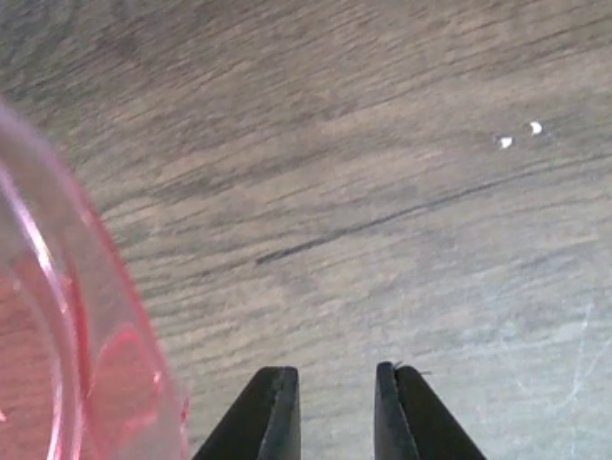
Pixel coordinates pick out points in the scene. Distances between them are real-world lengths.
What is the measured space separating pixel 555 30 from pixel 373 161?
56 mm

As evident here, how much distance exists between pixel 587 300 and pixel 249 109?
10.3 cm

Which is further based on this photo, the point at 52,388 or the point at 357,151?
the point at 52,388

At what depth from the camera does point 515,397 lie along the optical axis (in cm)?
18.0

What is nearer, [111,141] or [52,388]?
[111,141]

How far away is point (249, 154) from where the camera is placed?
0.620 feet

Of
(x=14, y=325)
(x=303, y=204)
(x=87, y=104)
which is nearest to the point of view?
(x=303, y=204)

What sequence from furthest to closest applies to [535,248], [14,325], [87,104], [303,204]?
1. [14,325]
2. [87,104]
3. [303,204]
4. [535,248]

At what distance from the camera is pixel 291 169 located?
0.606 feet

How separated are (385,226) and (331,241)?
17mm

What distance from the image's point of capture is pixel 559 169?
0.155m

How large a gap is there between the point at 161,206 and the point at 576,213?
0.123 m

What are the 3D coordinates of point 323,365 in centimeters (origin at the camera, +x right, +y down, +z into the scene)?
(0.6, 4.1, 20.3)

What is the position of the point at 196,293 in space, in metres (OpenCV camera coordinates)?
(-0.035, 0.020, 0.214)

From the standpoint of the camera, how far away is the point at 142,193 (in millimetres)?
210

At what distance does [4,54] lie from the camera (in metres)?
0.215

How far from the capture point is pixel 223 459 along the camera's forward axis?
68mm

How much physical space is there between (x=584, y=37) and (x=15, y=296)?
8.41 inches

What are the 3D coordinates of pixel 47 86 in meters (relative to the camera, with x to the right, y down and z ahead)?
(-0.084, -0.047, 0.212)

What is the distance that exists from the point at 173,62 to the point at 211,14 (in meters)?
0.020

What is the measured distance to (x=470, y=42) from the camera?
6.02 inches

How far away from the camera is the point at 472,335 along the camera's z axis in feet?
0.588

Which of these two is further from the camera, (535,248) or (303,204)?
(303,204)
